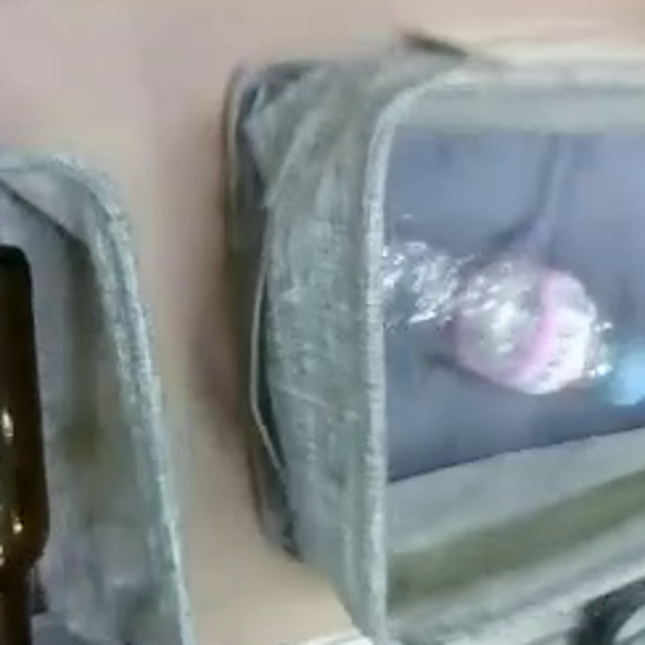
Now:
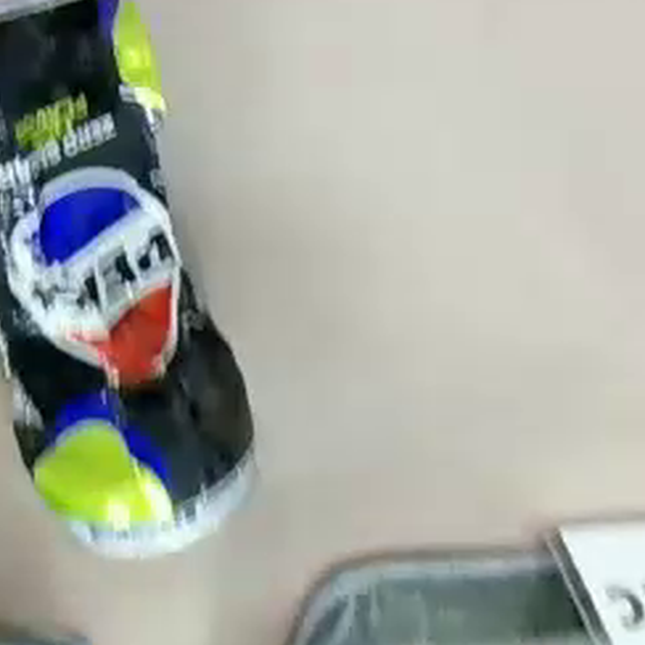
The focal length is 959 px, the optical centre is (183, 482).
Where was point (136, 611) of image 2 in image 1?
[88, 118]
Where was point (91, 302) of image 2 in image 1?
out of view
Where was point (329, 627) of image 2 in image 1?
[250, 102]
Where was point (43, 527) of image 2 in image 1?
[0, 48]
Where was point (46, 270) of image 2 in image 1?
out of view
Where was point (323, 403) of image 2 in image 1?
out of view
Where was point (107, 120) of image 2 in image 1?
out of view
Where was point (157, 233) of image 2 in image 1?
out of view
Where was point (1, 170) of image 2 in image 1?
out of view
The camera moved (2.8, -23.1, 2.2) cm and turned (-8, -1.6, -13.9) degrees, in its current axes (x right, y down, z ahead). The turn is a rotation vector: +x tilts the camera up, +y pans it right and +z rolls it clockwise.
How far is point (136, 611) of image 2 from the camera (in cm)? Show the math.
Same point in image 1: (88, 118)
Lens distortion: too large to triangulate
Depth ≈ 30.3 cm
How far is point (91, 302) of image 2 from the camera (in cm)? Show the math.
Same point in image 1: out of view, so can't triangulate
Depth ≈ 20.2 cm
